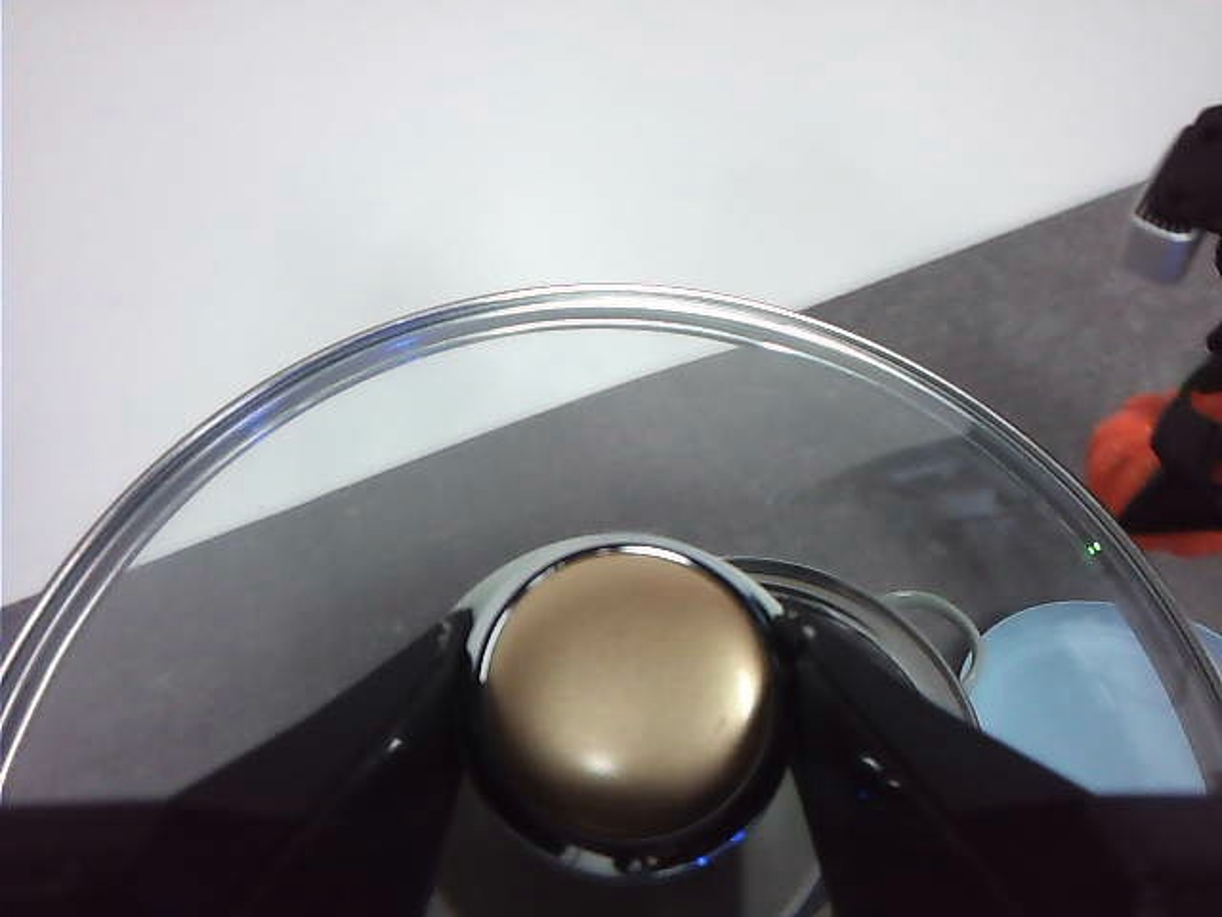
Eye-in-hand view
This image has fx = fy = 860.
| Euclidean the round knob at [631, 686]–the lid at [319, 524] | 71.4 cm. |
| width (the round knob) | 3.7 cm. |
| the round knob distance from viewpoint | 10.8 cm. |
